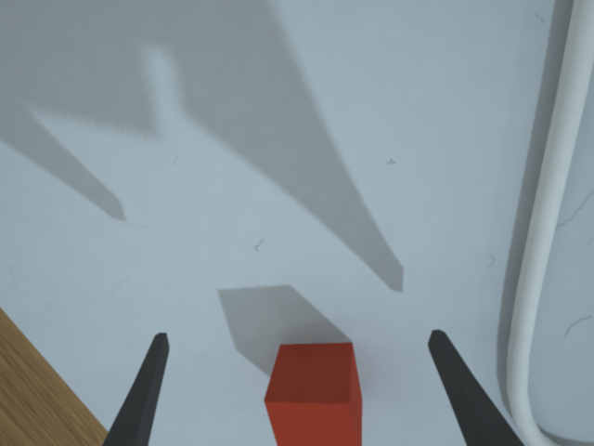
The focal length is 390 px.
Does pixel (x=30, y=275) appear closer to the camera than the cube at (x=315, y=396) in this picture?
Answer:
No
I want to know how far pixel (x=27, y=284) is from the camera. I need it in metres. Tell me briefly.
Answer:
It's roughly 0.151 m from the lens.
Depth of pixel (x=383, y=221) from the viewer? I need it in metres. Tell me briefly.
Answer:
Approximately 0.116 m.
